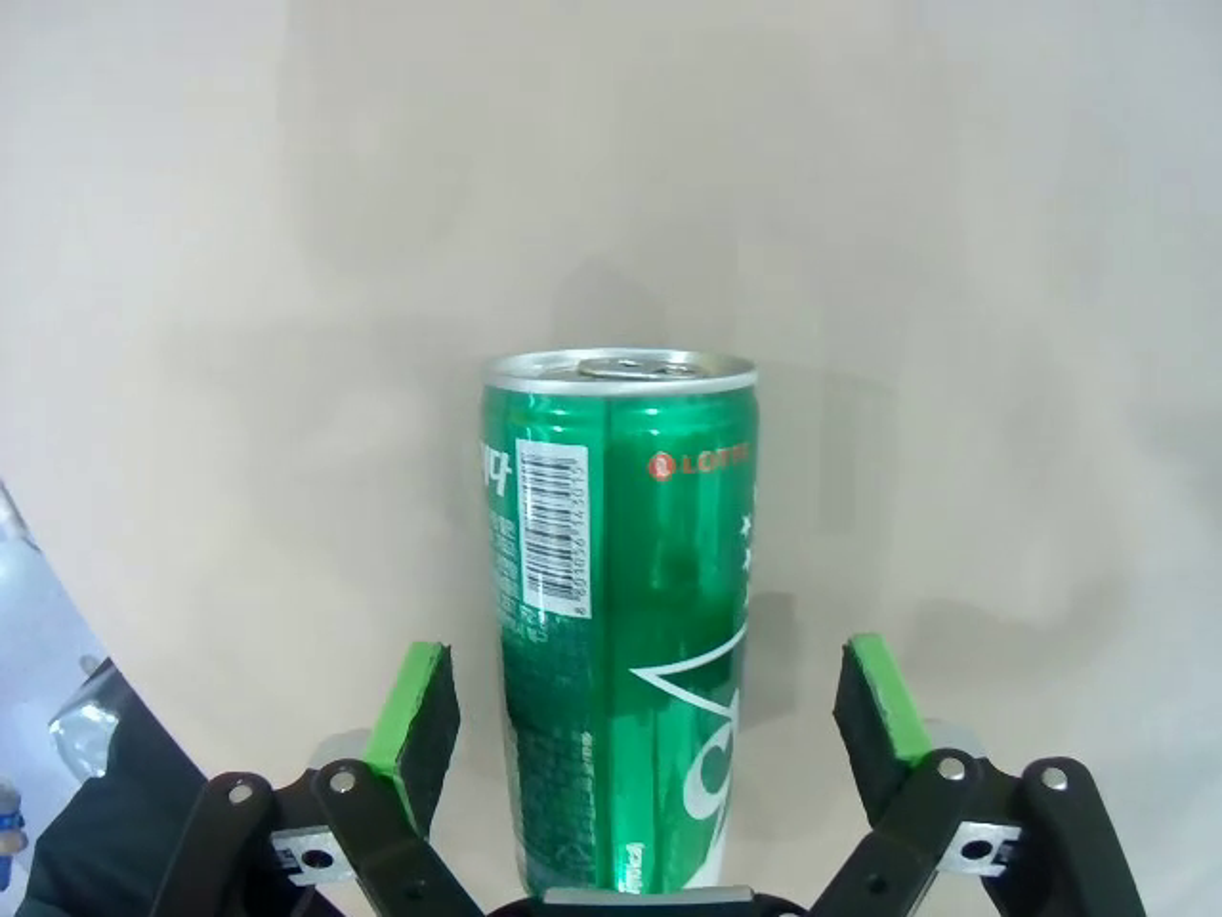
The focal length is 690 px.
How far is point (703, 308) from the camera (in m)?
0.147
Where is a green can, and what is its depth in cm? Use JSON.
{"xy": [621, 633], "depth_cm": 11.0}
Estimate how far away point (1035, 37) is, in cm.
12.1
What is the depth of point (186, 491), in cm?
16.8
